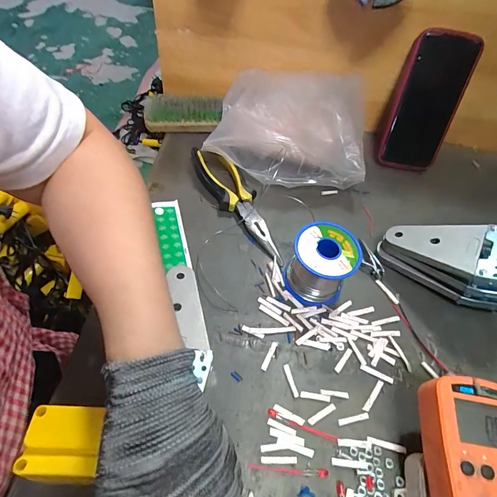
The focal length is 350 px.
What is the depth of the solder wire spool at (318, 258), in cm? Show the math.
Endpoints: (344, 228), (295, 298)
Physical size ≈ 8.9 cm
Size in the image = √((344 − 295)² + (298 − 228)²) = 85 px
Depth = focal length × physical size / size in the image = 350 × 8.9 / 85 = 36.6 cm
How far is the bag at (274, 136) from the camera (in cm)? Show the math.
Endpoints: (201, 148), (364, 148)
Physical size ≈ 22.0 cm
Size in the image = 364 − 201 = 163 px
Depth = focal length × physical size / size in the image = 350 × 22.0 / 163 = 47.2 cm
